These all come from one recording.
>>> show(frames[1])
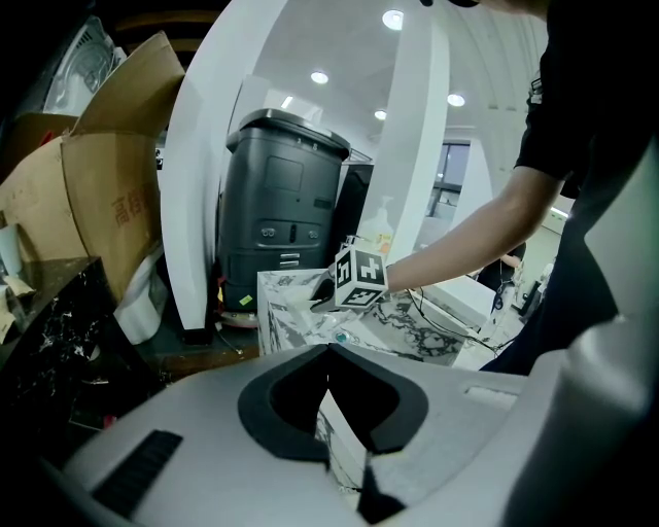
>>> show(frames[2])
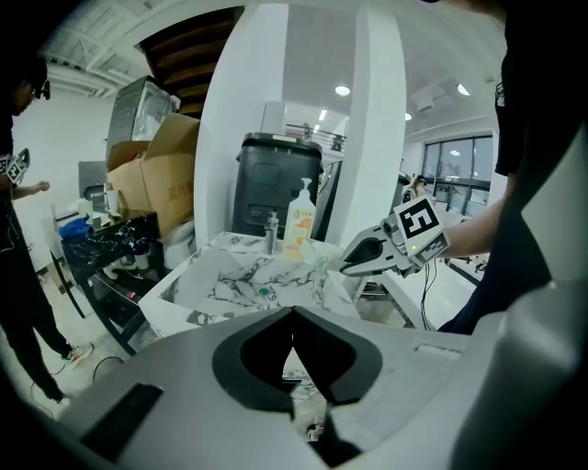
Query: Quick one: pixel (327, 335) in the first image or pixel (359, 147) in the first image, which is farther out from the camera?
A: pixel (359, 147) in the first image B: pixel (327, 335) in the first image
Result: A
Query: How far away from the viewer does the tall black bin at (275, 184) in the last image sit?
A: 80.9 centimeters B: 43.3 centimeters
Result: A
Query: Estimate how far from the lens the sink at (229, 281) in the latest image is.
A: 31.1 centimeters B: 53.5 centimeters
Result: B
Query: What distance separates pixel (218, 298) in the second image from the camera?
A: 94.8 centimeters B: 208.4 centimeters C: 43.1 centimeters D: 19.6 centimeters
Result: C
